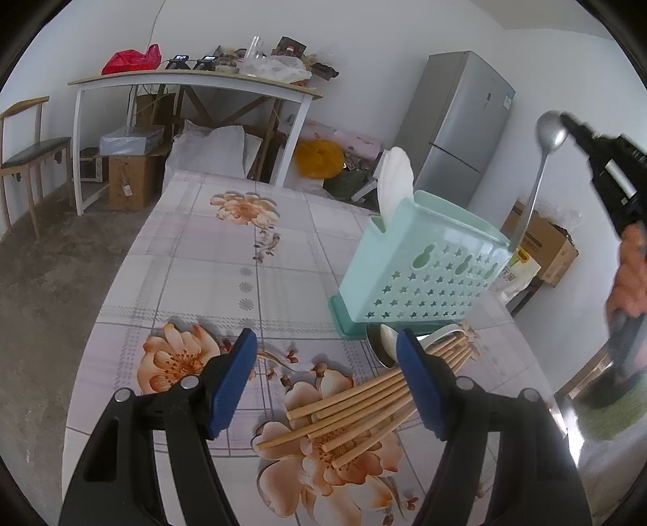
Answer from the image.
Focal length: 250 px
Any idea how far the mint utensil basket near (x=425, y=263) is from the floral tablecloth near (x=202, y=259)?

Approximately 22.4 cm.

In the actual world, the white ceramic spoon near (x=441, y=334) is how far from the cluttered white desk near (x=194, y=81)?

Approximately 103.8 cm.

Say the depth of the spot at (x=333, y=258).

Approximately 34.1 cm.

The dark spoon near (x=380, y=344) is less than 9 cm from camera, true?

No.

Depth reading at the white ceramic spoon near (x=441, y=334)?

Approximately 25.2 cm.

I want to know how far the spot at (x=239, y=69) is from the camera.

Approximately 75.6 cm.

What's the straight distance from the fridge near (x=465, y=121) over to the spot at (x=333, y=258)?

Approximately 181.6 cm.

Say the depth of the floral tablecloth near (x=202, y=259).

Approximately 25.1 cm.

